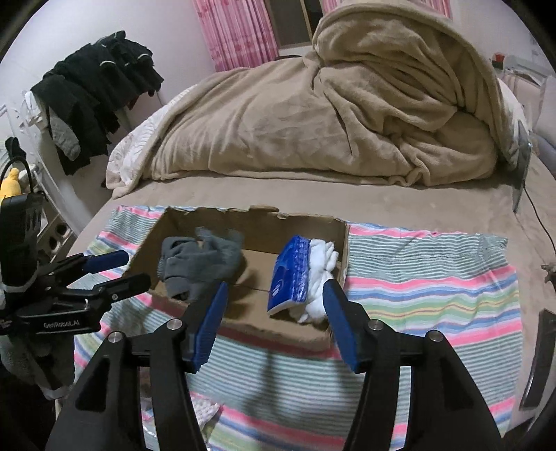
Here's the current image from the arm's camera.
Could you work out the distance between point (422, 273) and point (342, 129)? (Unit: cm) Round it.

28 centimetres.

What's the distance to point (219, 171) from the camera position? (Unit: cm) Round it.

51 centimetres.

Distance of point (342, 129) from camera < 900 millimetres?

Yes.

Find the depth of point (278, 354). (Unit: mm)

188 millimetres.

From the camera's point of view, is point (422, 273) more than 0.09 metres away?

Yes.

